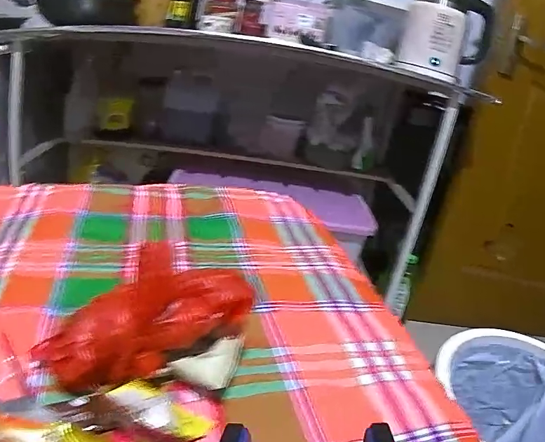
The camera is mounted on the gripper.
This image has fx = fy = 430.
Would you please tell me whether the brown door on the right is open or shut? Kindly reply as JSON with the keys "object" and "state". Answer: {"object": "brown door", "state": "shut"}
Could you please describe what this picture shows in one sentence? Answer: A table with a bright plaid cloth holds a blurry red plastic item and other colourful things, with metal shelves of household items behind it and a lined bin beside it.
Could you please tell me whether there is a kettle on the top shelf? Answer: Yes, there is a white kettle with a dark handle on the top shelf.
Is the spot at pixel x=19, y=309 in excess of 20 inches from the lens? Answer: no
Camera distance of the point located at x=211, y=368 in inches? Answer: 9.0 inches from the camera.
